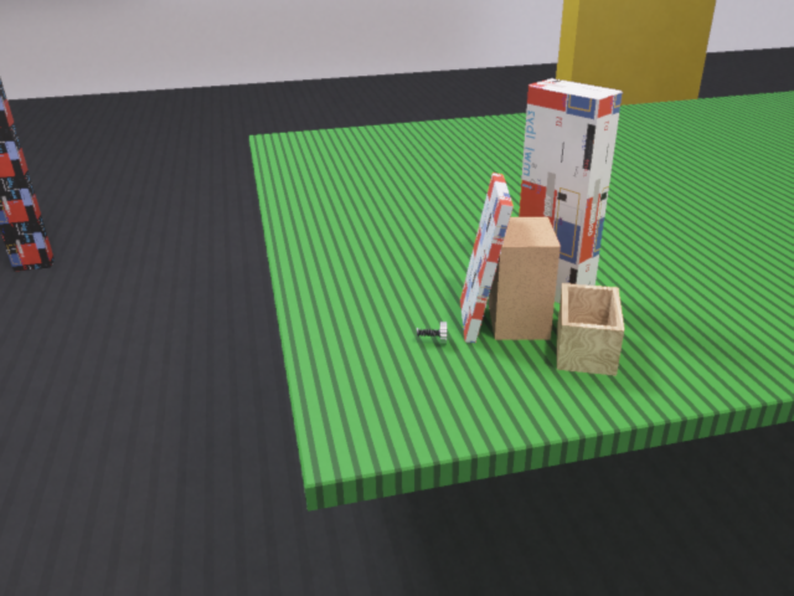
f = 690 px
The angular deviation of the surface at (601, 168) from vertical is 0°.
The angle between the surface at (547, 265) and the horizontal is 90°.
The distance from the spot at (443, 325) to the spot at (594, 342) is 157 millimeters.
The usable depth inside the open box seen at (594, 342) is 48 millimeters.
